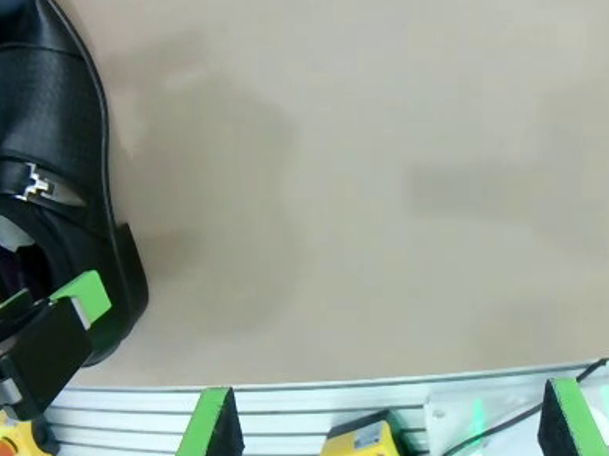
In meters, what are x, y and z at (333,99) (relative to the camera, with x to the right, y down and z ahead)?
(0.016, -0.075, 0.324)

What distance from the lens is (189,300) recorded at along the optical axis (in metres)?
0.40

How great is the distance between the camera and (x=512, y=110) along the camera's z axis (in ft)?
0.98

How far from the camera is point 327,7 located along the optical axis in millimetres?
307

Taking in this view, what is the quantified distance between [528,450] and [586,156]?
29.2 centimetres

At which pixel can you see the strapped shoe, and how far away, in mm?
(39, 161), 318 mm

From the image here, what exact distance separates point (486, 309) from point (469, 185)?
0.271 feet

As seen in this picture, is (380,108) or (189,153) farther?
(189,153)

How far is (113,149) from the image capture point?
0.37 metres

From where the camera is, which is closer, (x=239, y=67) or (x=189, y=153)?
(x=239, y=67)

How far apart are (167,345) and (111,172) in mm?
135

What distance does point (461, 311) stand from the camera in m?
0.35

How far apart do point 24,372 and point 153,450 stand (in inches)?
20.50

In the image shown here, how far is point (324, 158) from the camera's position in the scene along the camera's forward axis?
337 mm

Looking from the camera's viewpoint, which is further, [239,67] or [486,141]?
[239,67]

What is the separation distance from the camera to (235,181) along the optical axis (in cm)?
35.7

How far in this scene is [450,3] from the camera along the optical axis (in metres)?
0.29

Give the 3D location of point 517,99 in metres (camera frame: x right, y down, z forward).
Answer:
(0.118, -0.073, 0.296)
